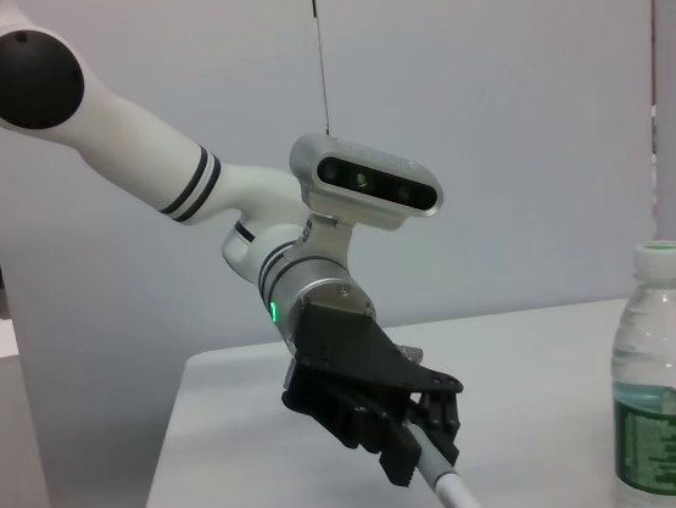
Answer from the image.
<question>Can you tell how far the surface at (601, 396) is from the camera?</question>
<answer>659 mm or so.</answer>
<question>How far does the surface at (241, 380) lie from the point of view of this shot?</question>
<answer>Roughly 785 mm from the viewpoint.</answer>
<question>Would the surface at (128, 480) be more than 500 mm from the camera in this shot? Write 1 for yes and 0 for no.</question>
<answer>1</answer>
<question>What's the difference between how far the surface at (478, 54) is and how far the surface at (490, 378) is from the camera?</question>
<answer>About 137 mm.</answer>
